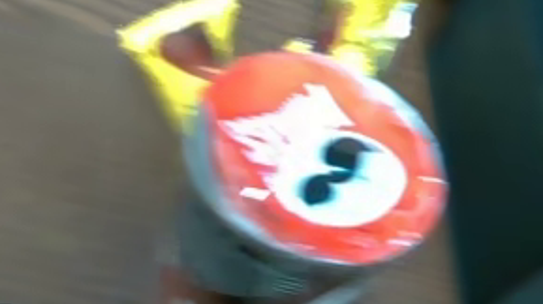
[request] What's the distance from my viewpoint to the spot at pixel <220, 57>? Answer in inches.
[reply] ~11.4 inches
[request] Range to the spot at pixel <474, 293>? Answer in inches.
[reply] ~10.3 inches
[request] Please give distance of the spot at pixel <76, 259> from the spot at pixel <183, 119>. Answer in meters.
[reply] ~0.078 meters
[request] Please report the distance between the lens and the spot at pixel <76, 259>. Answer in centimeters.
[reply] ~23.2 centimeters
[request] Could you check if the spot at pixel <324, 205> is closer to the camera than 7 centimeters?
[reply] no
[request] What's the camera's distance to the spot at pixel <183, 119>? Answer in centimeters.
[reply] ~27.6 centimeters
